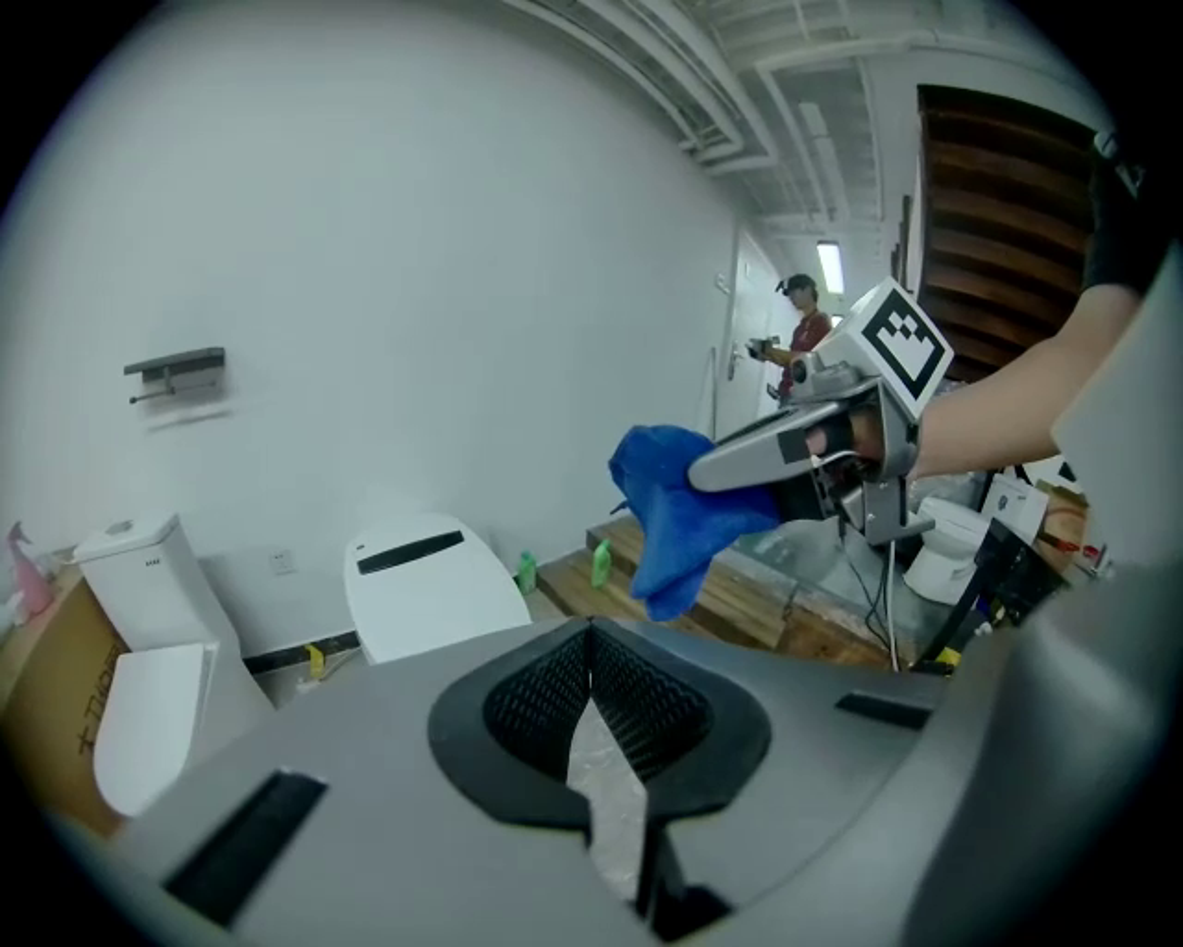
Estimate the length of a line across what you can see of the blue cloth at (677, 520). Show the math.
Real span ≈ 10.3 cm
Opposite edges: (613, 454), (712, 557)
Span in pixels = sqrt((712 - 613)^2 + (557 - 454)^2) = 143 px
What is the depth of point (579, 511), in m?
1.41
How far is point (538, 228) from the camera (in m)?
0.83
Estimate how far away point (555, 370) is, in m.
1.08
